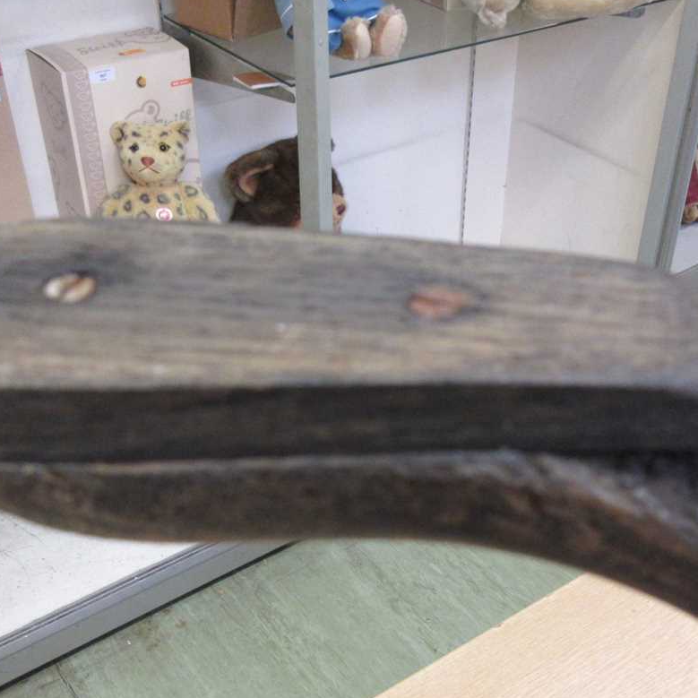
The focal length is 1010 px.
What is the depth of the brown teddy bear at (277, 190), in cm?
164.6
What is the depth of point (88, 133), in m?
1.393
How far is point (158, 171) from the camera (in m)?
1.413
